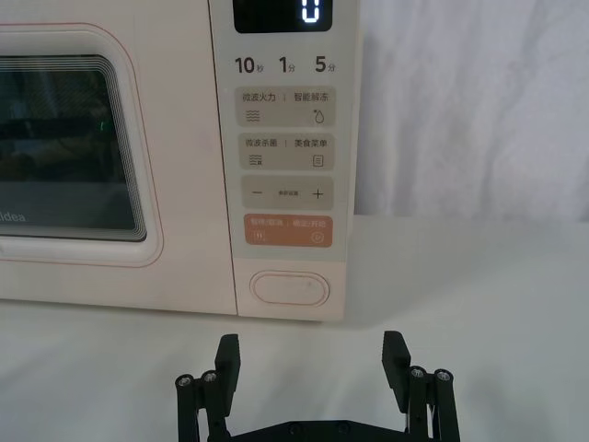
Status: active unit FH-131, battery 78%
Q: Does the spot at [559, 271] lie beyond 80 centimeters of the camera? Answer yes or no.
A: No.
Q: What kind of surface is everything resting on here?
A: It's a smooth, plain white surface.
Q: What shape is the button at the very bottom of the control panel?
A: It's a wide rounded rectangle, almost like a pill.
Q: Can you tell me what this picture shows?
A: A black two-fingered gripper is in front of a pale pink Midea microwave with a control panel and a digital display, with whitish fabric behind it.
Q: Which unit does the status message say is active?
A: The active unit is FH-131.
